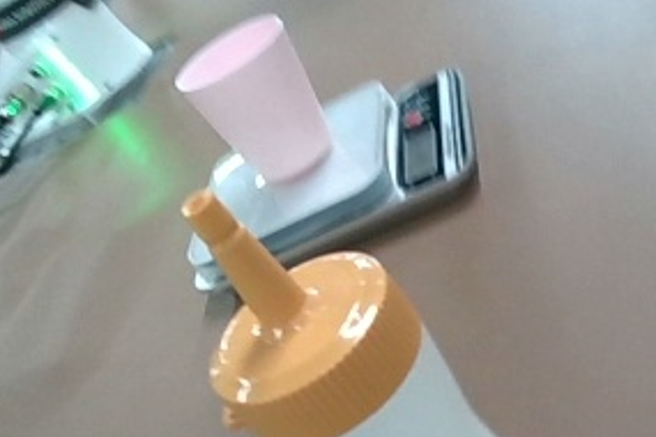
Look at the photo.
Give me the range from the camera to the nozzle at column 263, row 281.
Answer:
22.0 centimeters
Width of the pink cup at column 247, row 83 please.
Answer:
6.7 centimeters
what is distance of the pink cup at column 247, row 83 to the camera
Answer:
53.5 centimeters
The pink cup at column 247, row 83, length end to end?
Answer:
10.4 centimeters
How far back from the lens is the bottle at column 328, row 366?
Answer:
20.9 centimeters
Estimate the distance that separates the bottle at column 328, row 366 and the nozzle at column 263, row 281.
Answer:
2.9 centimeters
